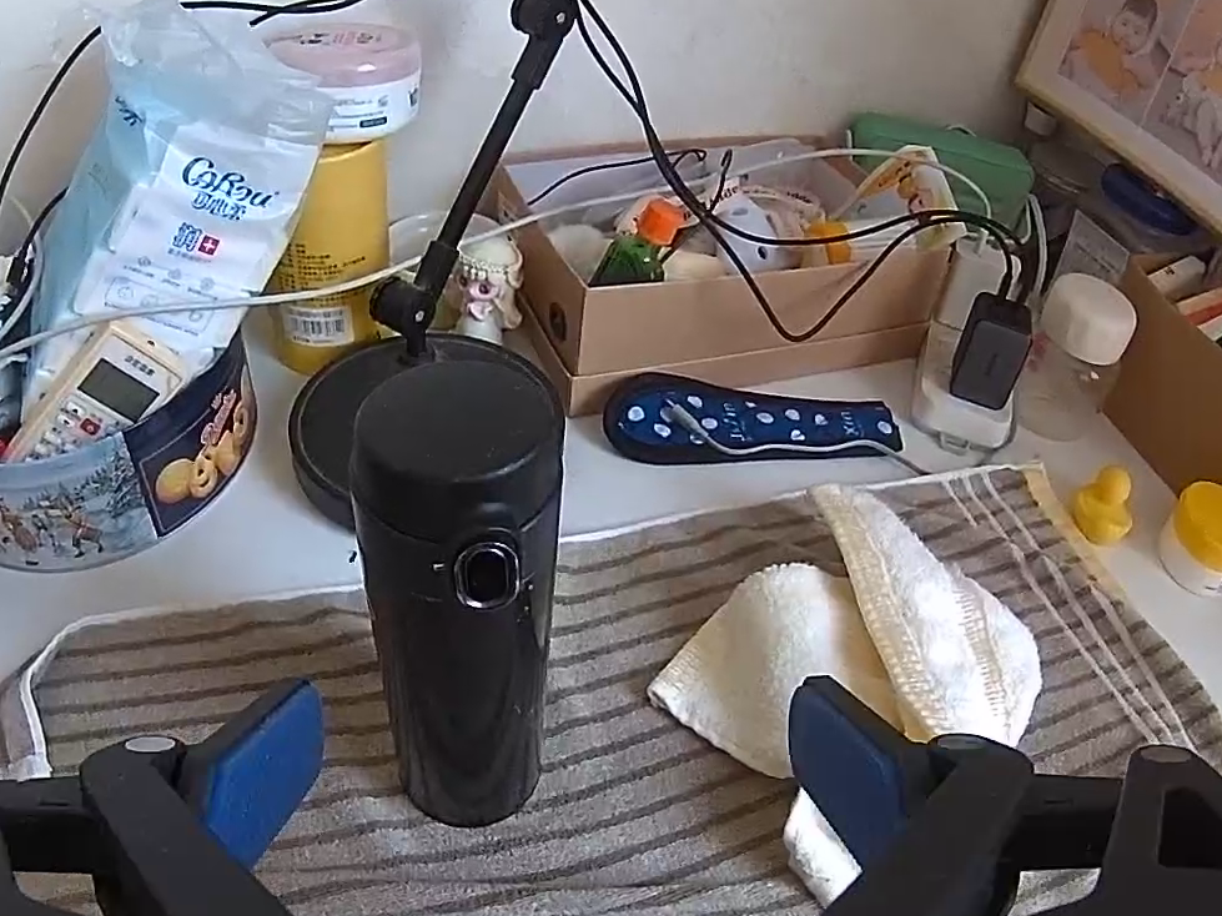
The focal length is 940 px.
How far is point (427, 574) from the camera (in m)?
0.266
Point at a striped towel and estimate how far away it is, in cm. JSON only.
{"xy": [645, 839], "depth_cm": 39.0}
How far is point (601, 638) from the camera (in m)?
0.467
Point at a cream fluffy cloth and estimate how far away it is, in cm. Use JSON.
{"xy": [910, 637], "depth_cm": 40.6}
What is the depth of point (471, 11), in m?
0.569
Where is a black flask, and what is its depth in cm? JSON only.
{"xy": [458, 439], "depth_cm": 25.5}
